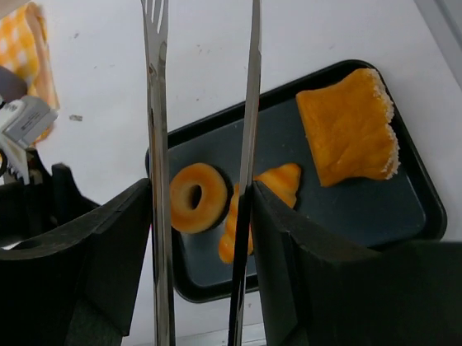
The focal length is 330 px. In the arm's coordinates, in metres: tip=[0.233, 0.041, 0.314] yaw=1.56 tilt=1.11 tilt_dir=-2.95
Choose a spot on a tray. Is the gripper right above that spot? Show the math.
Tray: pixel (379, 214)
Going straight down, the gripper lands at: (299, 203)
Error right in the image ≈ 0.093 m
Error up in the image ≈ -0.014 m
Image right, in the arm's axes = (cos(yaw), sin(yaw)) = (cos(1.56), sin(1.56)) = (0.011, 1.000)
Image up, in the arm's axes = (-sin(yaw), cos(yaw)) = (-1.000, 0.011)
Move = error right × image right + error up × image up = 0.093 × (0.011, 1.000) + (-0.014) × (-1.000, 0.011) = (0.015, 0.093) m
Target = tip + move = (0.233, 0.041) + (0.015, 0.093) = (0.248, 0.134) m
Length of the move = √(0.015² + 0.093²) = 0.094 m
Lined up (within 0.02 m)? 0.094 ≥ 0.02, so no
